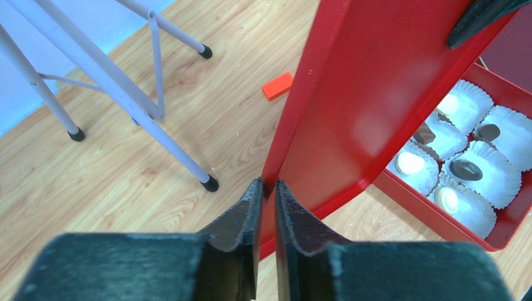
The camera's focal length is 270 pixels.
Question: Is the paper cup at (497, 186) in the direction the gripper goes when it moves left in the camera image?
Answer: no

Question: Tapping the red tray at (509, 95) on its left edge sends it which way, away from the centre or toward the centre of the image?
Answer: away from the centre

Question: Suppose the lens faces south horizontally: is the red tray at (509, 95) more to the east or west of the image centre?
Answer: west

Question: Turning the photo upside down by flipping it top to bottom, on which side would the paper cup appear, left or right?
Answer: right

